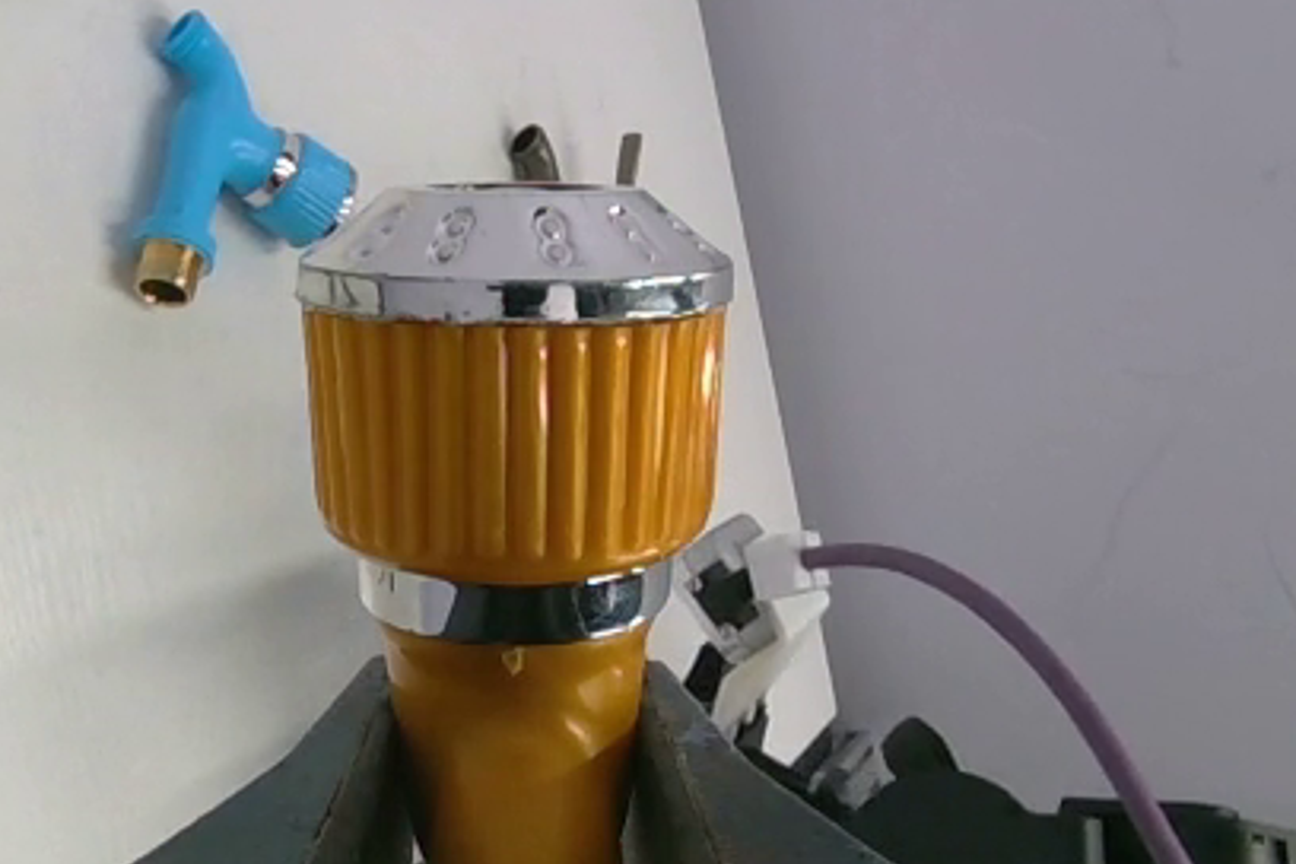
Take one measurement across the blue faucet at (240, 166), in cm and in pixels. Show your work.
Physical size ≈ 7.0 cm
Edges: (166, 157), (355, 180)
Size in the image = sqrt((355 - 166)^2 + (180 - 157)^2) = 190 px
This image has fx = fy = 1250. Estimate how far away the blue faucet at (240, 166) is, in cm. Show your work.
Depth = focal length * physical size / size in the image = 1250 * 7.0 / 190 = 46.1 cm
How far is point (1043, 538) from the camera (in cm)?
90.1
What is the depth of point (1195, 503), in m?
0.84
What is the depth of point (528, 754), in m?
0.12
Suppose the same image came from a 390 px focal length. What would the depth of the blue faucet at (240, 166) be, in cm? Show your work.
Depth = focal length * physical size / size in the image = 390 * 7.0 / 190 = 14.4 cm
